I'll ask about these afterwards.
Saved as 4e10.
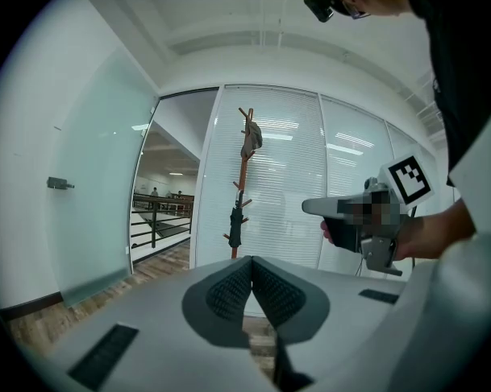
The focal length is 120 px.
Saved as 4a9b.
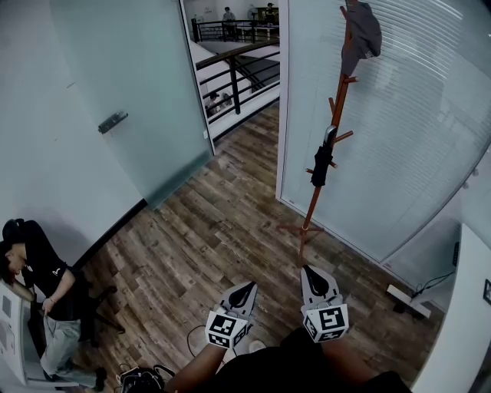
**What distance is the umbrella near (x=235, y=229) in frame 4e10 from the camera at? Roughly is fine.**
642 mm

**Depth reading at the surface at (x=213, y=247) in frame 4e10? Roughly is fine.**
917 mm

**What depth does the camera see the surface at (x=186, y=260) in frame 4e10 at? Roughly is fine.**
1713 mm

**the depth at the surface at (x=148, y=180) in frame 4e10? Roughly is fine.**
2818 mm

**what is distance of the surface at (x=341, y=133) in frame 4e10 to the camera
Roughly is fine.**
890 mm

